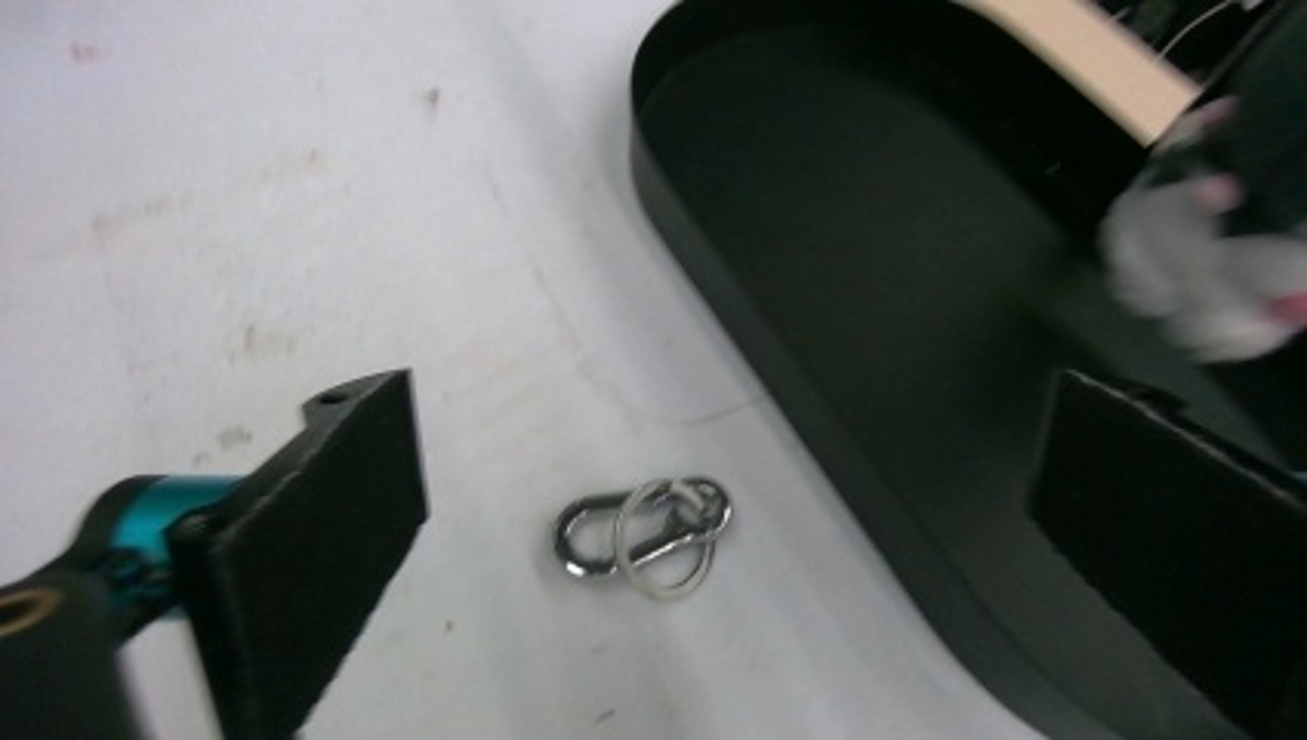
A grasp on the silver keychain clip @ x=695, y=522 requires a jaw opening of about 2.7 cm.
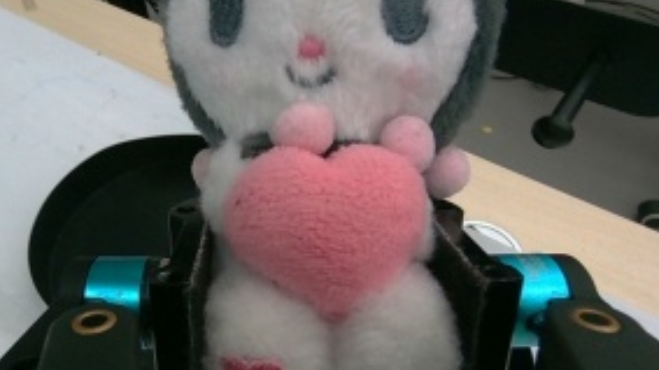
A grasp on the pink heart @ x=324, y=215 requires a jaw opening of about 2.8 cm.
